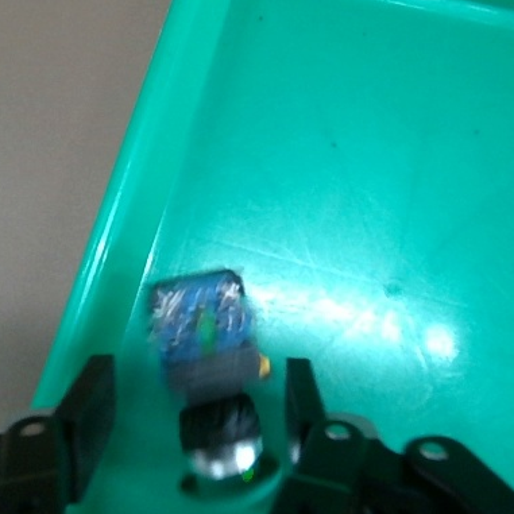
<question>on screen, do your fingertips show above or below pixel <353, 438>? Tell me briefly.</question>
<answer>The fingertips appear above pixel <353, 438> in the picture.</answer>
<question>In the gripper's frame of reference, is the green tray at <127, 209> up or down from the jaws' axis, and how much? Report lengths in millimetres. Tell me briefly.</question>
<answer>Move the gripper 48 millimetres up.</answer>
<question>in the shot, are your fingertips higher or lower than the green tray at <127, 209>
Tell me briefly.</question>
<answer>The fingertips are lower in the shot.</answer>
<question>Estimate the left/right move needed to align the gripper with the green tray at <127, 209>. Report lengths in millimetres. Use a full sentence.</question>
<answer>The side offset from the fingertips to the green tray at <127, 209> works out to 34 millimetres to the left.</answer>
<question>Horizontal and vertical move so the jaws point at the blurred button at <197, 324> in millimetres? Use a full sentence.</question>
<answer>The gripper is lined up with the blurred button at <197, 324> once it moves 3 millimetres to the left and 12 millimetres up.</answer>
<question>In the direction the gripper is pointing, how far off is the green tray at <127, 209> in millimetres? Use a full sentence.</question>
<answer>The fingertips would draw even with the green tray at <127, 209> after a forward move of 60 millimetres.</answer>
